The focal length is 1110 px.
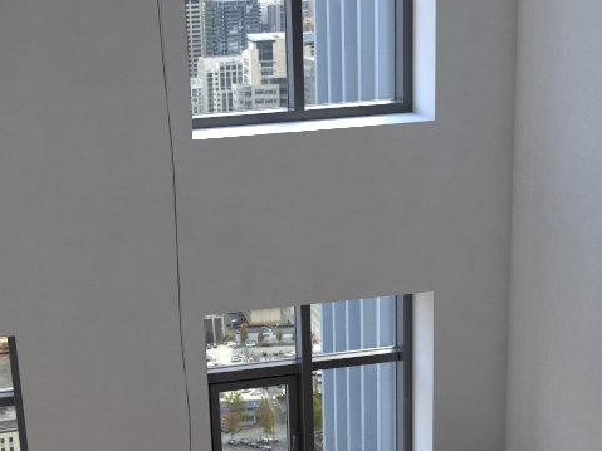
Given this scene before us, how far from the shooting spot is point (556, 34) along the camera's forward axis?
18.4 ft

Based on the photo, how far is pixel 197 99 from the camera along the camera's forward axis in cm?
615

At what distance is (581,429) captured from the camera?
564cm

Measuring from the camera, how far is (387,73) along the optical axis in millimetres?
6395

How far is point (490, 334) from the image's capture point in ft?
21.0

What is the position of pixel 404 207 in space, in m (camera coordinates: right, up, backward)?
(0.55, 0.09, -6.10)

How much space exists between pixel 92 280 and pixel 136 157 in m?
0.68

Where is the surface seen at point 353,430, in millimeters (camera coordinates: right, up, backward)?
(327, -1266, -6849)

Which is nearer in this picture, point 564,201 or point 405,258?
point 564,201

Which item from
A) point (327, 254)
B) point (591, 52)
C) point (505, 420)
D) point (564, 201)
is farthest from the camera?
point (505, 420)

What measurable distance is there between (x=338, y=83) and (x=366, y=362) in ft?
5.45

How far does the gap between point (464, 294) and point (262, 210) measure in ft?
4.20

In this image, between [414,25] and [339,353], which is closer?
[414,25]

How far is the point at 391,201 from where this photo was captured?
6.07 metres

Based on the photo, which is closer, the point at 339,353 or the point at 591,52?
the point at 591,52

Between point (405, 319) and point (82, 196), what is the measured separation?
2.11 m

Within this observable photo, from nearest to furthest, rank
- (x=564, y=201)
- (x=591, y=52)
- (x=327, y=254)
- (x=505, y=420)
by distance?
1. (x=591, y=52)
2. (x=564, y=201)
3. (x=327, y=254)
4. (x=505, y=420)

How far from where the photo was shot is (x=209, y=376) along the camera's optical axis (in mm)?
6461

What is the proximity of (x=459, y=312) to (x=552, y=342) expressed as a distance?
24.3 inches

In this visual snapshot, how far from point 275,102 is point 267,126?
262 mm

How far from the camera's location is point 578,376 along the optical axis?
5.63 meters

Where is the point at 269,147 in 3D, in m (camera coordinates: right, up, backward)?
(-0.17, 0.40, -5.84)

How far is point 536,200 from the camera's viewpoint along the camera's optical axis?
596cm
